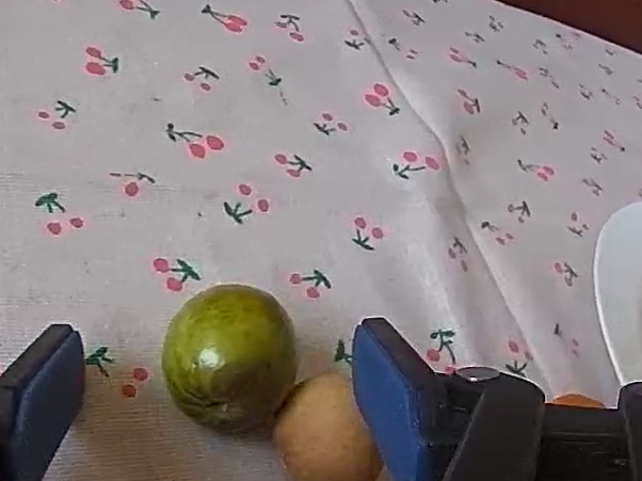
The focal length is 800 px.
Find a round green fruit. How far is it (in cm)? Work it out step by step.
Position in the image: (228, 356)
Opposite edges: (204, 425), (256, 288)
Apparent span = sqrt((256 - 204)^2 + (425 - 288)^2) = 147 px
Actual span: about 3.1 cm
Distance = focal length * actual span / apparent span = 800 * 3.1 / 147 = 16.9 cm
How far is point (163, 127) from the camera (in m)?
0.238
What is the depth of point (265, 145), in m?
0.251
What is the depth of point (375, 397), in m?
0.125
